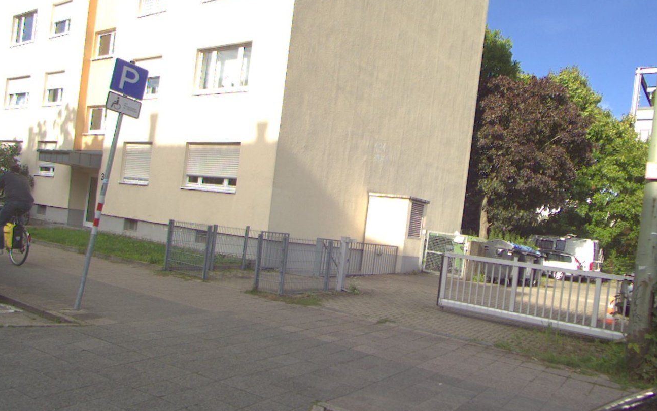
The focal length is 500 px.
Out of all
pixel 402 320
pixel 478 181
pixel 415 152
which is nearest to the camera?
pixel 402 320

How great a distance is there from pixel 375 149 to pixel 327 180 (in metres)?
2.67

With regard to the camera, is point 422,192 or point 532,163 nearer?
point 422,192

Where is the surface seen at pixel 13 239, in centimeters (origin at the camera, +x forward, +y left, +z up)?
(952, 563, -61)

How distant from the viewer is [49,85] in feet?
73.4

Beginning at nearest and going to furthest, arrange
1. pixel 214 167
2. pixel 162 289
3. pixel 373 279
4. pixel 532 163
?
pixel 162 289, pixel 373 279, pixel 214 167, pixel 532 163

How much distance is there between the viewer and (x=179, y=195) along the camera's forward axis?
1599 centimetres

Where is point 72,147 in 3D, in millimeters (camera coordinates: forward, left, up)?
(20363, 9741, 2079)

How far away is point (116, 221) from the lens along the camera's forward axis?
1817 centimetres

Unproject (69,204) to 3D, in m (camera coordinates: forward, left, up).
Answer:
(20.22, 9.85, 0.00)

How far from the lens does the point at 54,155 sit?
61.7 feet

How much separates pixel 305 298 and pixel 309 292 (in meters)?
0.70

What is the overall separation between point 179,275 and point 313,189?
5.03 metres

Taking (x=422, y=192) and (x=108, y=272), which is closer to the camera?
(x=108, y=272)

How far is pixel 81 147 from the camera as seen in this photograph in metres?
20.5

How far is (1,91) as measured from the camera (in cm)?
2503

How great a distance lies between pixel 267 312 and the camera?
310 inches

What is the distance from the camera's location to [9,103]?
24830 mm

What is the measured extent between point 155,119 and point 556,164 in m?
16.8

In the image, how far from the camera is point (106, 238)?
15.4m

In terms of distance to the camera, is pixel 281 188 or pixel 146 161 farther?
pixel 146 161

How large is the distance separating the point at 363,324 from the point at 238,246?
23.3ft

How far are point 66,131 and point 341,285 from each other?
1514cm
